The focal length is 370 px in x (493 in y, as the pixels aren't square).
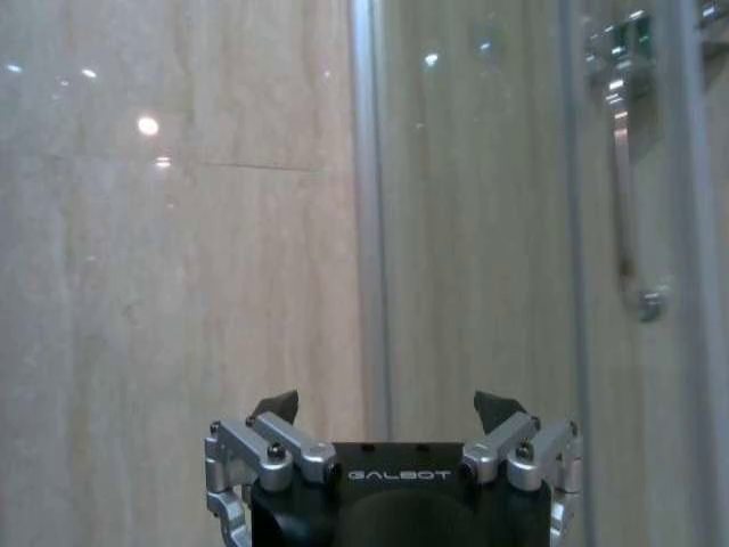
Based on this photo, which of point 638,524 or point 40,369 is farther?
point 638,524

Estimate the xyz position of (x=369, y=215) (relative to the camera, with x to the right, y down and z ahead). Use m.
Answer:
(0.004, -0.085, 0.651)

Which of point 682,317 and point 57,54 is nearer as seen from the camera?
point 57,54

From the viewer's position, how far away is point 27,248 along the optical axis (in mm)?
479

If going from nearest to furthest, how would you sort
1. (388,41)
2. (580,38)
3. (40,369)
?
1. (40,369)
2. (388,41)
3. (580,38)

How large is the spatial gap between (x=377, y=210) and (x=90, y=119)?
17.01 inches

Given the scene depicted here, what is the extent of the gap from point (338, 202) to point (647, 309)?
2.851 ft

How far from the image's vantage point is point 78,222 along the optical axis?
19.66 inches

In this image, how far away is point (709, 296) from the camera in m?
0.881

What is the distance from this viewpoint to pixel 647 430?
98.4 centimetres

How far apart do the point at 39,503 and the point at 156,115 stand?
16.47 inches

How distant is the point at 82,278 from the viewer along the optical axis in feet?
1.640

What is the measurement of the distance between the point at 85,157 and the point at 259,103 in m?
0.246

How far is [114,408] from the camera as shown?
50.9 cm

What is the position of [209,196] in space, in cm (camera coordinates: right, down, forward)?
(-24.0, -9.5, 55.9)

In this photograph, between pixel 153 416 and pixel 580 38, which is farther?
pixel 580 38

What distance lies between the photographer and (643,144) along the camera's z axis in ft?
3.237

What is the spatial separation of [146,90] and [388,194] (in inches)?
15.11

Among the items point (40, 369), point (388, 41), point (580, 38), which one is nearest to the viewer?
point (40, 369)

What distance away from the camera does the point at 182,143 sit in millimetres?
549

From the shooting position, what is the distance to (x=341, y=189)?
2.088 feet

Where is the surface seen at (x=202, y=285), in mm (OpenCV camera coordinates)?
(-247, 6, 552)

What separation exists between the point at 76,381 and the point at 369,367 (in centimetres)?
42.3
